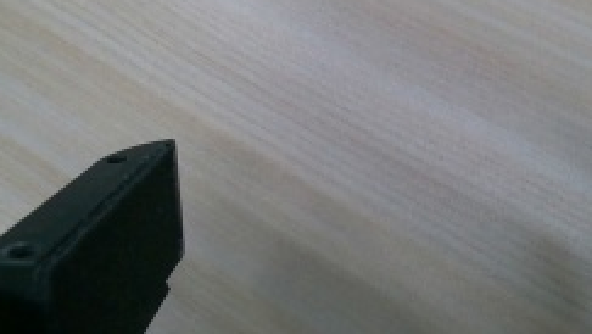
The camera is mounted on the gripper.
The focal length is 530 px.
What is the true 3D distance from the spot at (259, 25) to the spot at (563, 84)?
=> Roughly 7.9 cm.
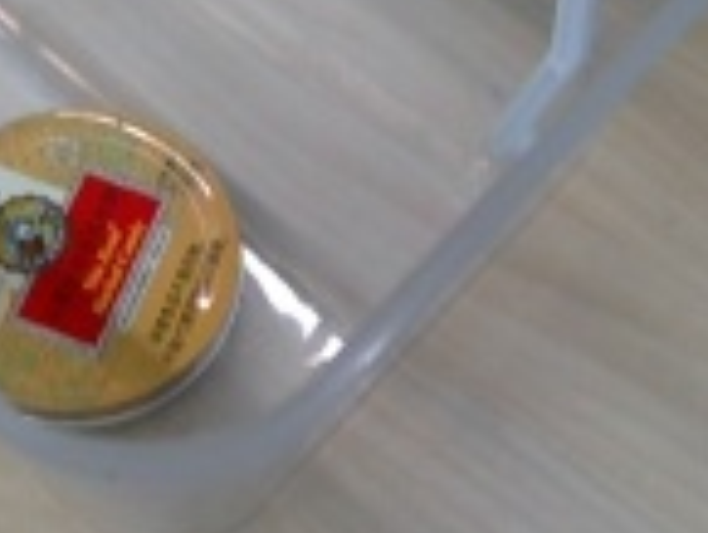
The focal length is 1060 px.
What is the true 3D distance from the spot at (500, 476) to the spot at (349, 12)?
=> Roughly 12.8 cm.
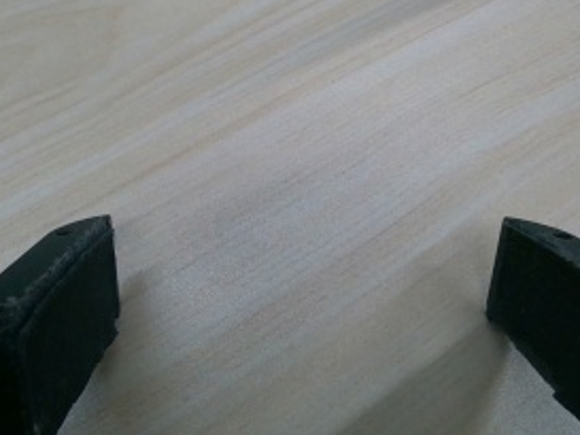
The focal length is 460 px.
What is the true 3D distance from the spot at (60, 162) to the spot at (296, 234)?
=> Roughly 8.5 cm.
